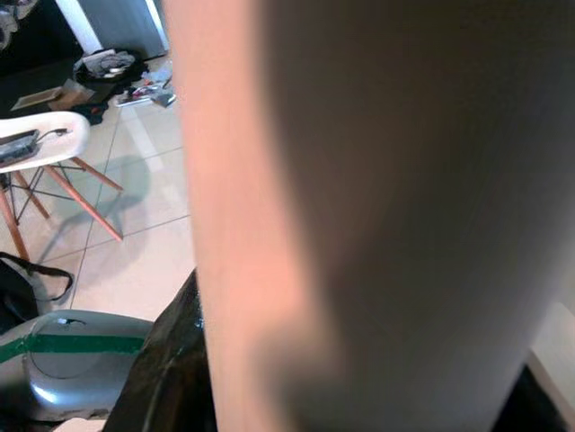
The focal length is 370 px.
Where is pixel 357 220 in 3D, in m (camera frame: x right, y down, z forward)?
(0.009, 0.001, 0.046)

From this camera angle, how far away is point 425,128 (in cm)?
4.2

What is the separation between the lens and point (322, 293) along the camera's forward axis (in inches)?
2.00

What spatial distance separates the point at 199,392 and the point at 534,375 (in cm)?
5.7

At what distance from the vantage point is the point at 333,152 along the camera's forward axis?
0.144 ft

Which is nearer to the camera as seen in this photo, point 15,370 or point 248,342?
point 248,342

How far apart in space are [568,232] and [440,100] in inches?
1.05

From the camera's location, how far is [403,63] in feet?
0.131

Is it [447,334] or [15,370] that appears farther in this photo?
[15,370]

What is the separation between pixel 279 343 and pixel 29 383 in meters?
0.300

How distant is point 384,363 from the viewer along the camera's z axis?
2.22 inches

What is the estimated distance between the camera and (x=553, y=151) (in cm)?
4.4

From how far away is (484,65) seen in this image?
0.041m

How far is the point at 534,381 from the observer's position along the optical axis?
2.37 inches

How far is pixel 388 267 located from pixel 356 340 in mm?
13

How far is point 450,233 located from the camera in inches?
1.84

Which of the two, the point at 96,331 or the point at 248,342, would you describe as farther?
the point at 96,331

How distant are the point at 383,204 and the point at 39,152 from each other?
4.917ft

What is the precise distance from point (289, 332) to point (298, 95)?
0.034 metres

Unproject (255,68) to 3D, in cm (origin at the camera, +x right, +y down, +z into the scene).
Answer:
(-0.4, -1.7, 4.3)

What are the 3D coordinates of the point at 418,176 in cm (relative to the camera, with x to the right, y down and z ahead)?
(1.6, -0.4, 4.4)
